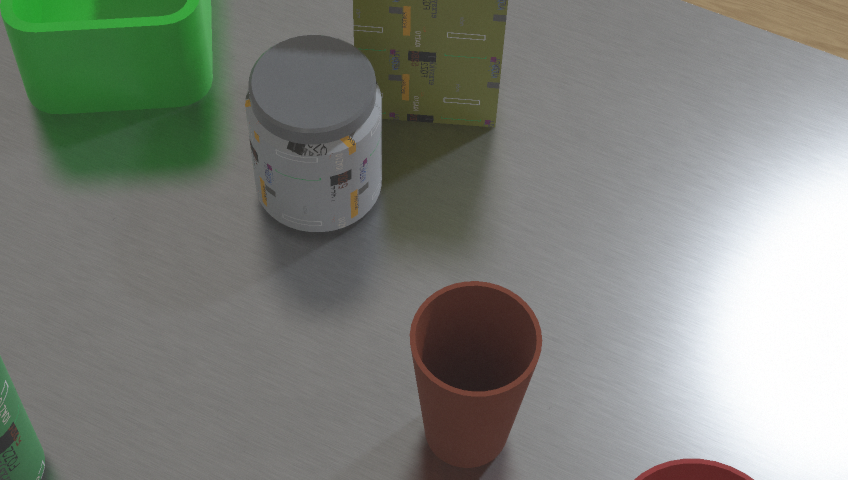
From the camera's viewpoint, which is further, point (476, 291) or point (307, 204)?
point (307, 204)

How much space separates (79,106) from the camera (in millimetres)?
1000

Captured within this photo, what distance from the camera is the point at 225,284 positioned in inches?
36.70

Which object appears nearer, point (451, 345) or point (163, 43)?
point (451, 345)

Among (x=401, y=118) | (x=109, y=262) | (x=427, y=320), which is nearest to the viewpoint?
(x=427, y=320)

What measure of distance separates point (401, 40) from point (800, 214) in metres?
0.290

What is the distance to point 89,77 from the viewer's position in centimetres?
97.6

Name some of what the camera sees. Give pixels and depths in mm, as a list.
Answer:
- cup [472,357]: 857 mm

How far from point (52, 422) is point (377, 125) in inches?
10.51

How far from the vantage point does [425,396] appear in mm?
802

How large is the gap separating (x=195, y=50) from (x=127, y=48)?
0.151 feet

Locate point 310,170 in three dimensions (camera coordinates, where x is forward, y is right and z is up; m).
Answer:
(0.892, -0.070, 0.043)

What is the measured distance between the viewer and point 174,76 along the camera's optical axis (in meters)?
0.984

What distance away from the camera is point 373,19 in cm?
92.4

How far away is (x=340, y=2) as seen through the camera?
106.8 cm

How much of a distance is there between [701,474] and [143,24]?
0.449 m

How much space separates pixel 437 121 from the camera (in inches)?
39.59

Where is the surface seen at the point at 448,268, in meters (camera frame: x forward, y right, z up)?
(0.943, 0.016, -0.018)
